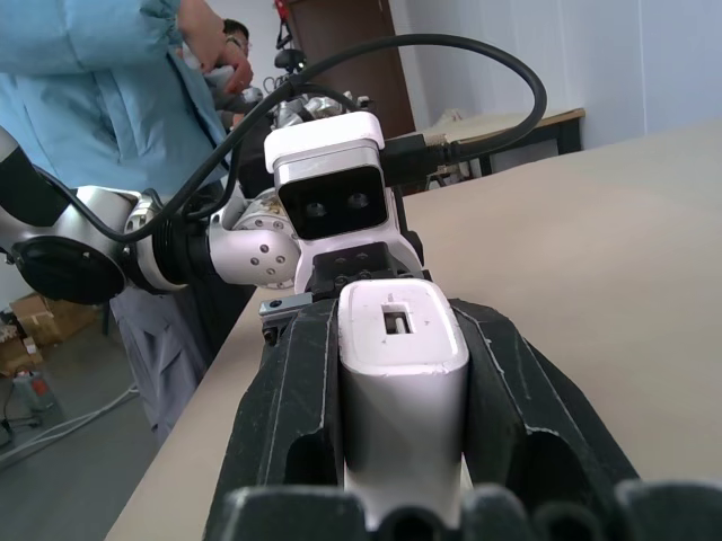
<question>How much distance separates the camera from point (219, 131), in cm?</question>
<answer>92.4</answer>
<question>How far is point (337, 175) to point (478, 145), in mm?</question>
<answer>65</answer>
